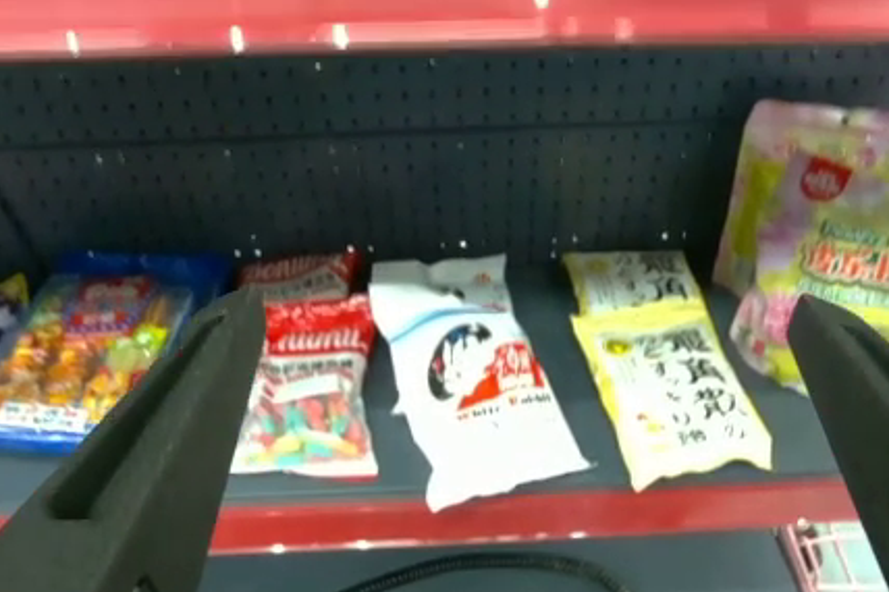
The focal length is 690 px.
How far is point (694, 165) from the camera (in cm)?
63.6
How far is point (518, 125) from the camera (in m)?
0.60
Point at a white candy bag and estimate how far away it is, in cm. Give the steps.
Position in the image: (493, 437)
Opposite edges: (399, 394), (530, 349)
Apparent size = sqrt((530 - 399)**2 + (394 - 349)**2) = 139 px
True size ~ 11.2 cm
Distance = focal length * true size / apparent size = 690 * 11.2 / 139 = 55.6 cm
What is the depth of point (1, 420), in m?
0.53
